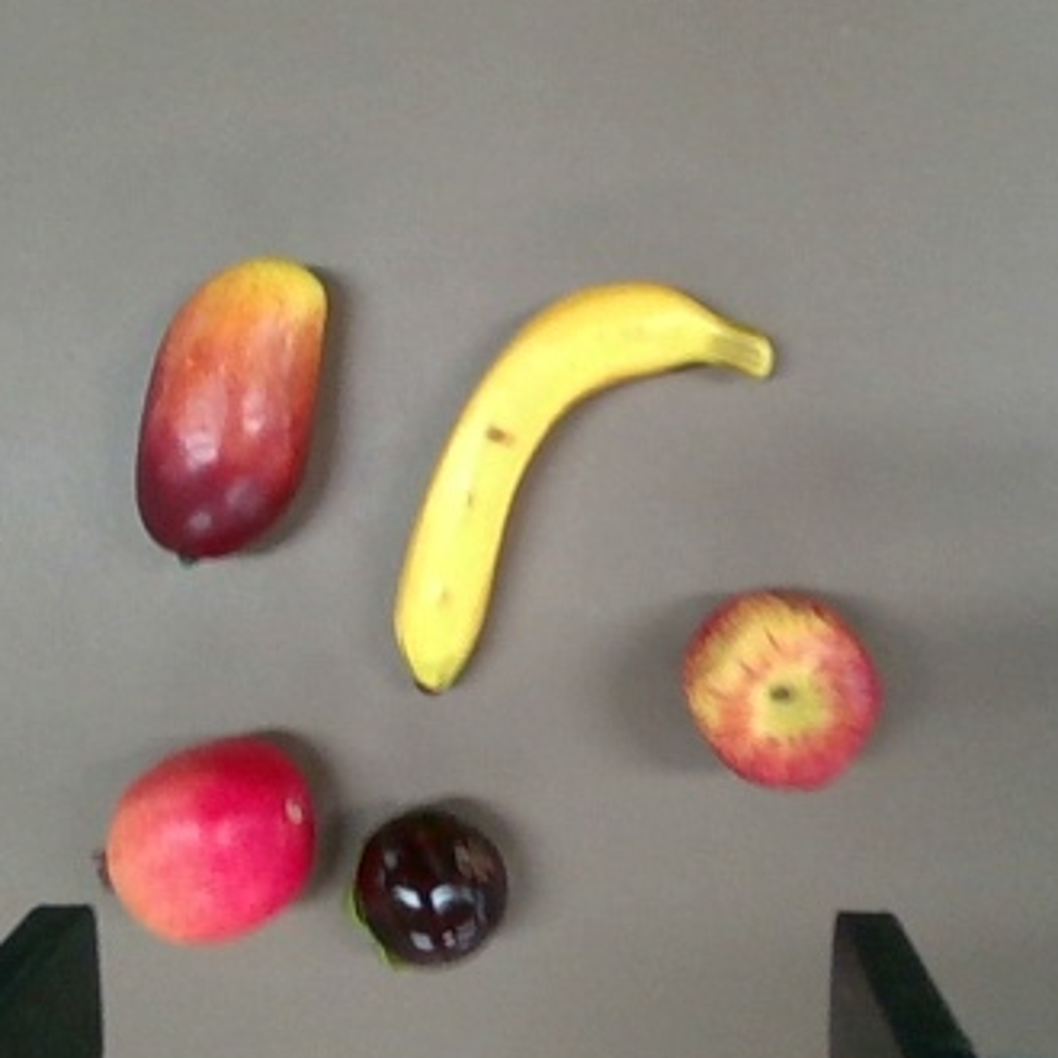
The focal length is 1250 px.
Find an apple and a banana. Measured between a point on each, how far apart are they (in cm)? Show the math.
Apple: pixel (777, 674), depth ≈ 44.5 cm
Banana: pixel (601, 338), depth ≈ 47.6 cm
Gap across the image ≈ 13.9 cm
Depth gap = 47.6 − 44.5 = 3.1 cm
Total distance = √(gap across the image² + depth gap²) = √(13.9² + 3.1²) = 14.2 cm
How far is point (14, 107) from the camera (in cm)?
52.3
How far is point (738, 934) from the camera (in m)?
0.51
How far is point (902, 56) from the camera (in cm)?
49.8
